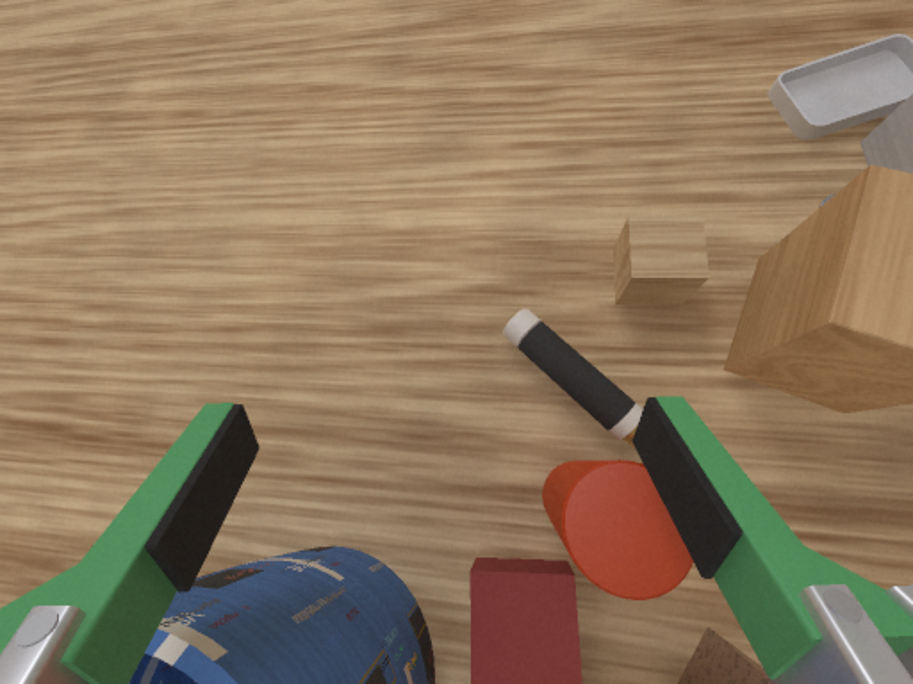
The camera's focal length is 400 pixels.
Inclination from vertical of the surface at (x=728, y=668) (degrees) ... 0
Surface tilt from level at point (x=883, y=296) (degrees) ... 0
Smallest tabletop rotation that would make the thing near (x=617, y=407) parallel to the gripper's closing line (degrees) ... 47
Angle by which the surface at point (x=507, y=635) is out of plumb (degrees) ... 90
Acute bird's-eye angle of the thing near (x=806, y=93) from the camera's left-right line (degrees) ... 16
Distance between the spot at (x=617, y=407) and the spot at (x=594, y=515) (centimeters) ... 8.3
